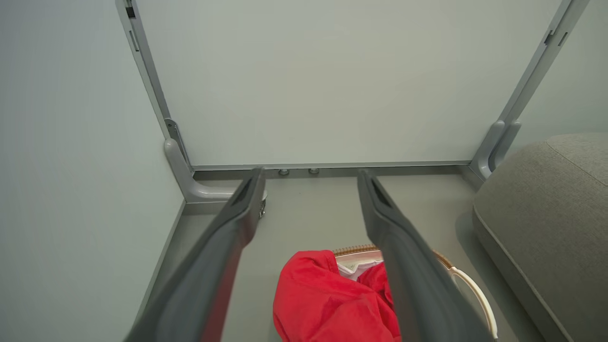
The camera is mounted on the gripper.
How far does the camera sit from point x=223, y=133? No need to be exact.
About 0.64 meters
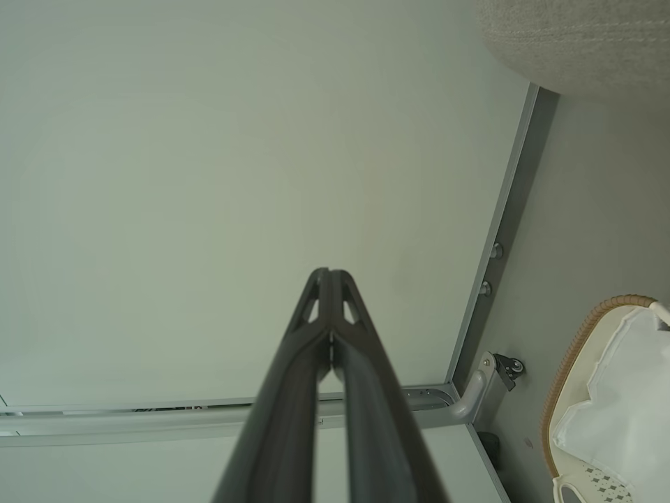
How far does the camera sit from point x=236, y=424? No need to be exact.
About 0.83 meters
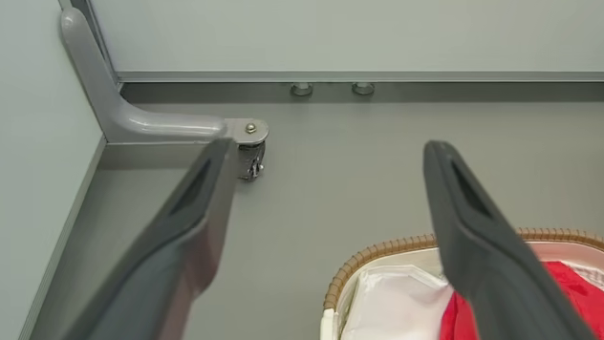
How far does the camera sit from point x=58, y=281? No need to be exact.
About 0.57 meters
